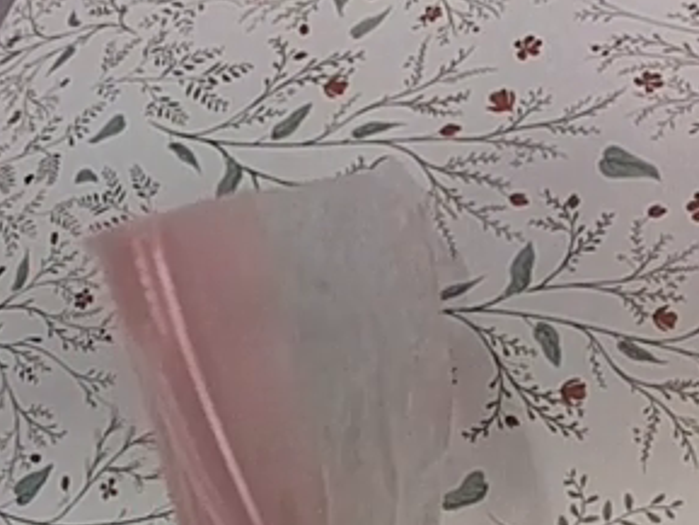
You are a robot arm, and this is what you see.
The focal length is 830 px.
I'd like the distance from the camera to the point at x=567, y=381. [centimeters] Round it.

36 cm

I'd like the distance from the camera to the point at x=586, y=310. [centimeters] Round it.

37 cm

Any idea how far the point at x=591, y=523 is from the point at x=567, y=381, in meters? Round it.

0.07 m

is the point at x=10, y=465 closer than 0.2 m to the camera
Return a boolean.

false

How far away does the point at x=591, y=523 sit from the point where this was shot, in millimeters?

322 mm

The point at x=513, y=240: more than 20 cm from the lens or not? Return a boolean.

true

